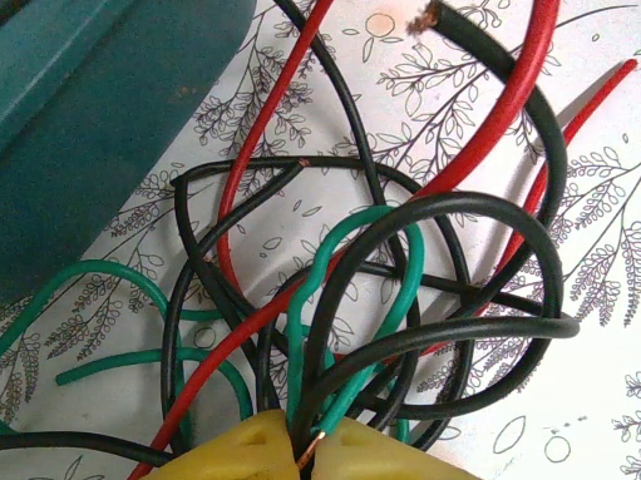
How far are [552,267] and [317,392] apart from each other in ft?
0.137

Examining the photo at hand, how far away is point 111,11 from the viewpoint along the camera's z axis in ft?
0.258

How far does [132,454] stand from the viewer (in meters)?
0.102

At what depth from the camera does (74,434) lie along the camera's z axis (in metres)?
0.105

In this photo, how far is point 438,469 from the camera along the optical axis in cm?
6.9

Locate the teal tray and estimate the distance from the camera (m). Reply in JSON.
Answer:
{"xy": [19, 123], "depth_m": 0.073}

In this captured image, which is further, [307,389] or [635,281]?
[635,281]

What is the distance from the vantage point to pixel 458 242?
129mm

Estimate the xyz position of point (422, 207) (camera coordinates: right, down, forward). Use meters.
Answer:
(0.014, -0.004, 0.067)

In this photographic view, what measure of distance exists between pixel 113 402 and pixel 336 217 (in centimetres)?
7.5

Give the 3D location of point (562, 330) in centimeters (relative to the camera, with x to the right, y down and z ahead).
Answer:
(3.7, 1.4, 7.6)

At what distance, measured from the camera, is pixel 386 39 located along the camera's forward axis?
153 millimetres

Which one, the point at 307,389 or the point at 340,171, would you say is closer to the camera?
the point at 307,389

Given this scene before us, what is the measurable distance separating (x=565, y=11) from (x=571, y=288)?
0.088 meters

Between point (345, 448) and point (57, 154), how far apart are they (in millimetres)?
74

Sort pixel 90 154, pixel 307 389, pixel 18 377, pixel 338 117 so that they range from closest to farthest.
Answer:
pixel 307 389
pixel 90 154
pixel 18 377
pixel 338 117

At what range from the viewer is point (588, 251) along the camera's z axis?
131 millimetres

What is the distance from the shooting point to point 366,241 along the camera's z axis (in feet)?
0.221
